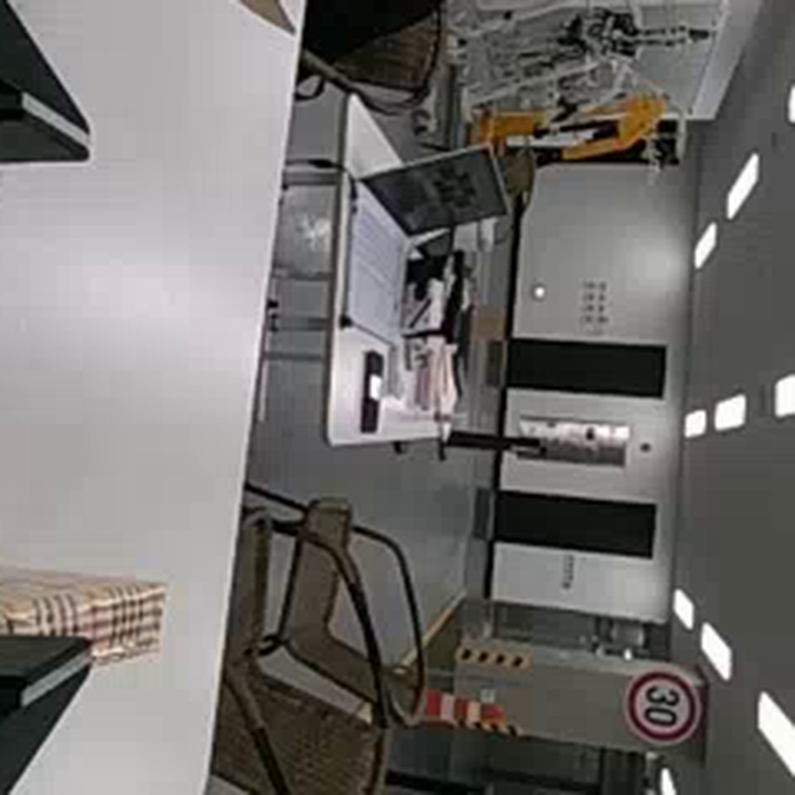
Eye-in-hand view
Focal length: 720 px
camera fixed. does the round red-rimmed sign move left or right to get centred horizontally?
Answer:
Left.
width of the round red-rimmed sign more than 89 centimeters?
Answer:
No.
